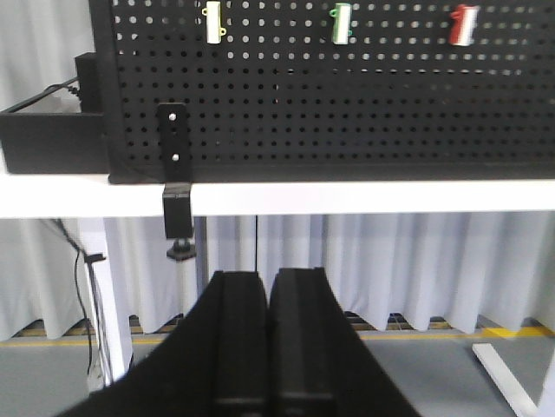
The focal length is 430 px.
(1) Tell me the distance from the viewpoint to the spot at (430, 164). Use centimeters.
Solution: 50.8 cm
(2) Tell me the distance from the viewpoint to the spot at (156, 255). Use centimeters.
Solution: 135.5 cm
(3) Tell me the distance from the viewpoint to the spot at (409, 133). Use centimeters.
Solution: 48.9 cm
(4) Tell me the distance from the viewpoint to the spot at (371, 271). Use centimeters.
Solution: 140.5 cm
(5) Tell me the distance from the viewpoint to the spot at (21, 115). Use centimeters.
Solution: 48.2 cm
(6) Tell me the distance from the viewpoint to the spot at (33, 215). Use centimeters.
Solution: 46.9 cm
